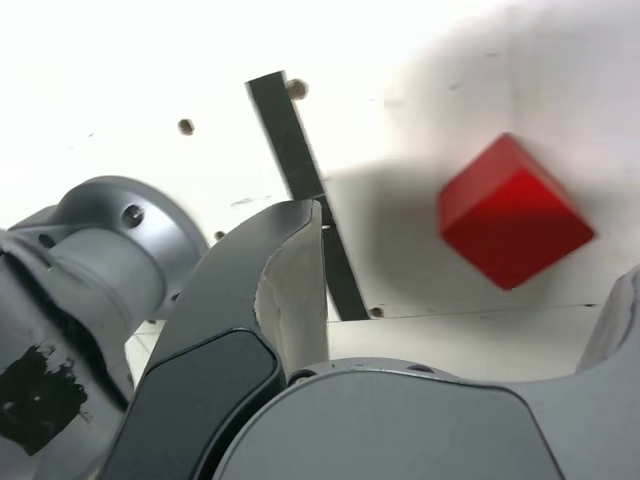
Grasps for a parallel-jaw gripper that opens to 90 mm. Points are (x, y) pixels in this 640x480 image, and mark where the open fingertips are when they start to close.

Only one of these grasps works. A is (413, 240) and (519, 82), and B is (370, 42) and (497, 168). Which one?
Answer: A

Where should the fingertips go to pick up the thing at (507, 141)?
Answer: [[400, 182], [614, 211]]

